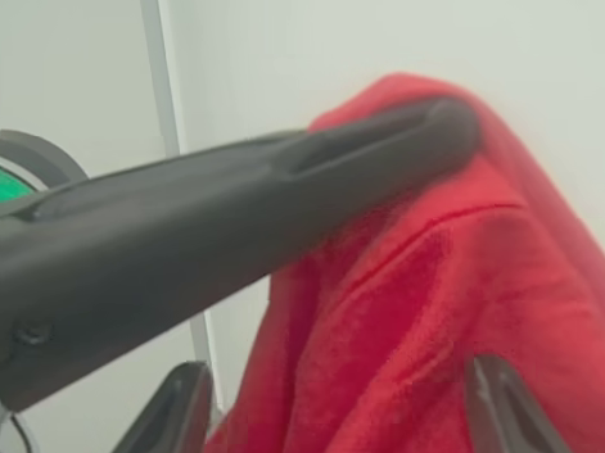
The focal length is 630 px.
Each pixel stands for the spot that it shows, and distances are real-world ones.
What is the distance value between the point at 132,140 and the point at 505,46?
482 millimetres

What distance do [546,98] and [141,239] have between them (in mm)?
553

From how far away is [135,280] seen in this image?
101 millimetres

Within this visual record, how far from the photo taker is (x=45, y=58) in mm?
776

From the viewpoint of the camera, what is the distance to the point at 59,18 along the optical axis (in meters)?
0.79

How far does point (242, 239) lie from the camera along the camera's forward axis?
106 mm

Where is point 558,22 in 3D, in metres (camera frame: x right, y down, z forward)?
(0.220, -0.175, 0.568)

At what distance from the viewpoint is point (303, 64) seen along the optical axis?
0.76m

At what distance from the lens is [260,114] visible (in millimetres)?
805

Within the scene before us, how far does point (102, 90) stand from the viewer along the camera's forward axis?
829 millimetres

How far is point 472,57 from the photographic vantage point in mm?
623

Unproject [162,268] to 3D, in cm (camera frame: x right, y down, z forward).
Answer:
(-2.2, 0.7, 10.2)

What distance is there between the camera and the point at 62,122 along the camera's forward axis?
789mm

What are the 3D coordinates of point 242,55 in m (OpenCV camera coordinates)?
(-0.073, -0.205, 0.812)
